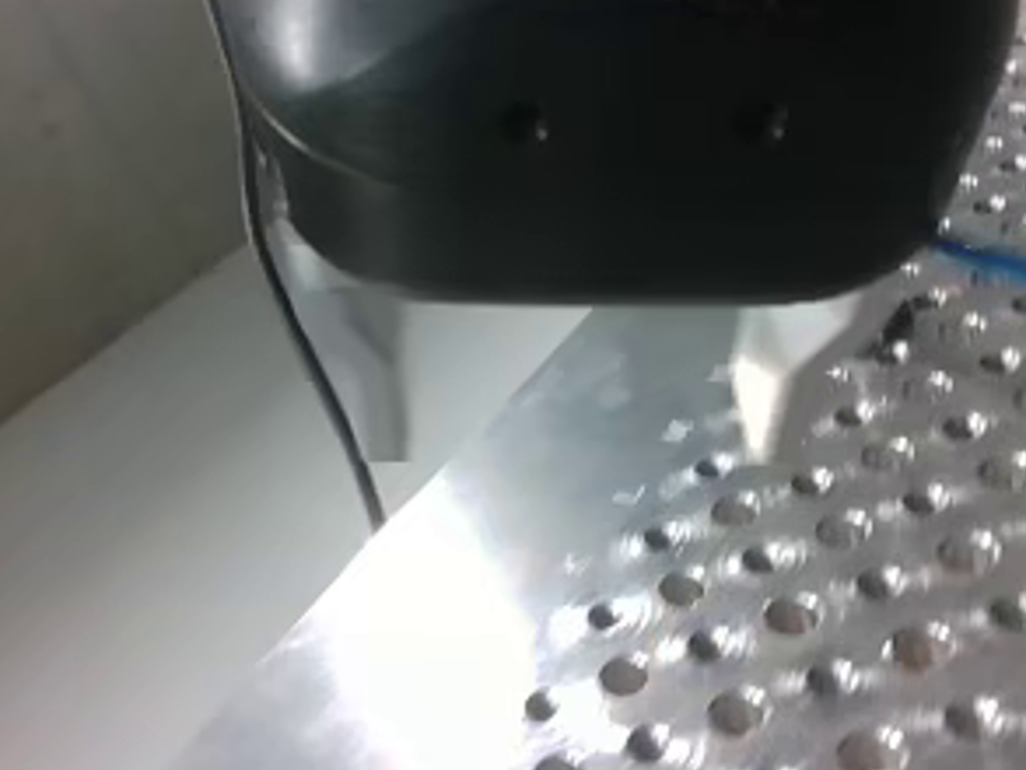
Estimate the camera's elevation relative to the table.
It's 127 mm up.

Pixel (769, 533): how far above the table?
Its height is 0 mm.

